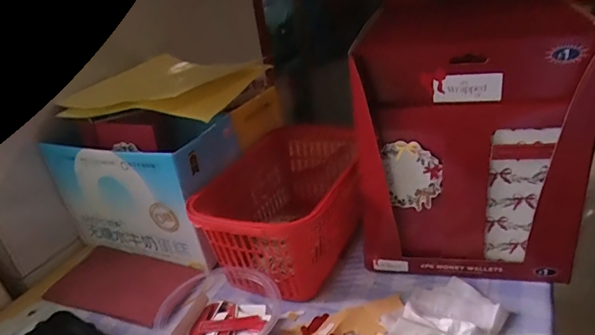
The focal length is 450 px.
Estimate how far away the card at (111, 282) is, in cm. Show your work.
Endpoints: (43, 298), (199, 271)
True span ≈ 18.9 cm
Span in the image = sqrt((199 - 43)^2 + (298 - 271)^2) = 158 px
Distance from the camera = focal length * true span / span in the image = 450 * 18.9 / 158 = 53.8 cm
